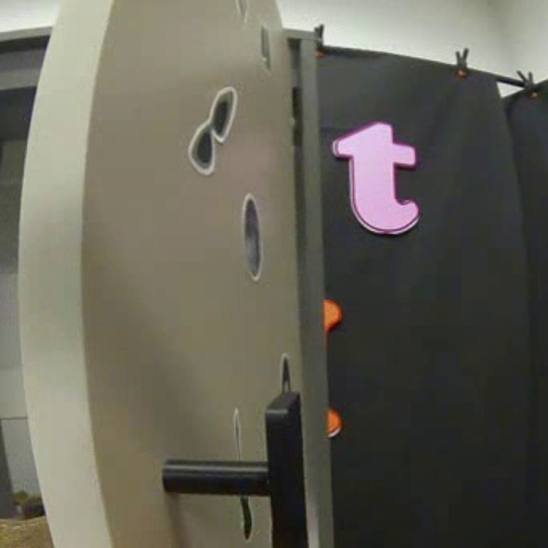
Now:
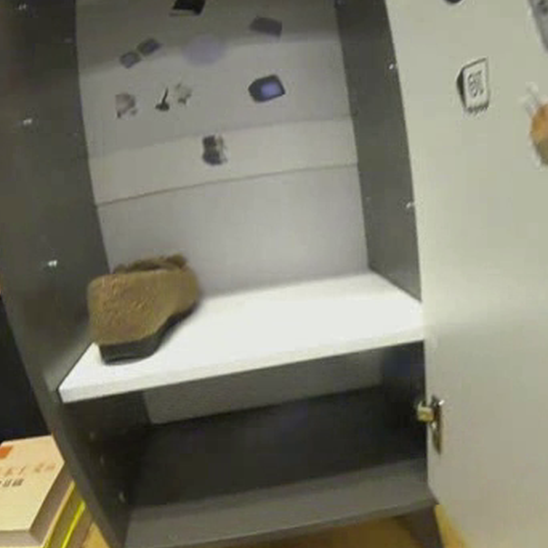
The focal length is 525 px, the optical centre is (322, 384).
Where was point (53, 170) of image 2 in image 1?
out of view
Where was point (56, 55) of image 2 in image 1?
out of view
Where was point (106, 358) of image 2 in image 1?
out of view
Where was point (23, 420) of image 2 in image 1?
out of view
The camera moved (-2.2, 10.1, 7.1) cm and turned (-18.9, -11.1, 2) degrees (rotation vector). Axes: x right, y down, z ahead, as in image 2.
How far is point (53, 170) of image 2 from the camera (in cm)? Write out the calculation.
In image 1: out of view, so can't triangulate
Depth ≈ 44.6 cm
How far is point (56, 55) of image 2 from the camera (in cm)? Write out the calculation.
In image 1: out of view, so can't triangulate
Depth ≈ 43.1 cm
